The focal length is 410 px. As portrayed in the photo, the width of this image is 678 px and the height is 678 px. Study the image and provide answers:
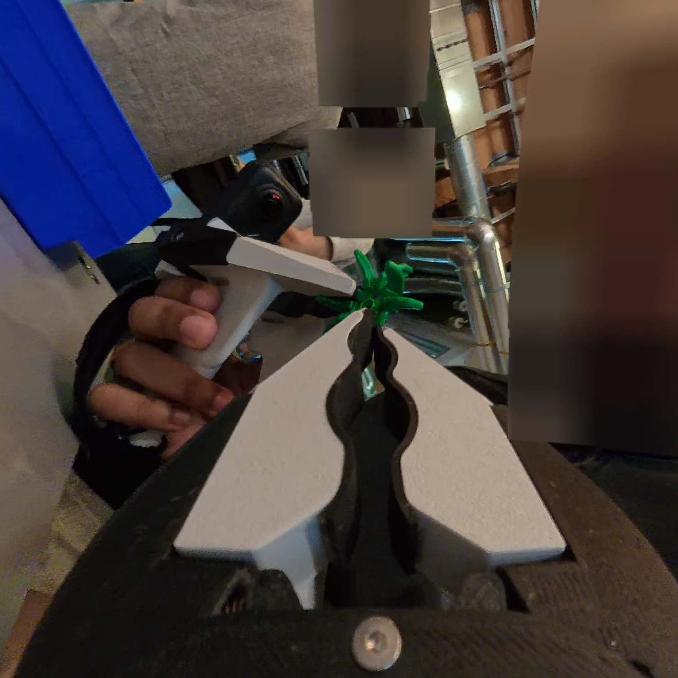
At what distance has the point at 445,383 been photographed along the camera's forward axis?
98mm

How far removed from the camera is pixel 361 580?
222mm

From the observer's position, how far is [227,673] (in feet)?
0.154

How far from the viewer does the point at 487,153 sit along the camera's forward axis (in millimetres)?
3368

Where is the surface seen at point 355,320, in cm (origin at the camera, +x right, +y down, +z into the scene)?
(0.6, -0.5, 12.9)

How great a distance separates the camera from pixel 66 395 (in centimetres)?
23.3

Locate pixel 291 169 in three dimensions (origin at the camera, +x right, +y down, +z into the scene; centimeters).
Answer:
(-29.9, -114.2, 293.2)

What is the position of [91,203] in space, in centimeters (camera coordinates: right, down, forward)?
(-18.8, -10.3, 35.0)

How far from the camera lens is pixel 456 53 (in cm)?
252.3

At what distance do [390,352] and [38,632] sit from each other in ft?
0.286

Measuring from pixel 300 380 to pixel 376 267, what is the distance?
4508 mm

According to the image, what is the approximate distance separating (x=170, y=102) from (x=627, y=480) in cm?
114.7

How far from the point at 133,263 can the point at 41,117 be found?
0.983 meters

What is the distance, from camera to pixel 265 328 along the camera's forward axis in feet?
0.748

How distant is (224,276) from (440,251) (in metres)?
3.114

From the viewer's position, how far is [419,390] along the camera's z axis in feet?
0.318

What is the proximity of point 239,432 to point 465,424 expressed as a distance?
0.048 metres

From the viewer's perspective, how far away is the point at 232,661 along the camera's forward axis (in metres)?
0.048
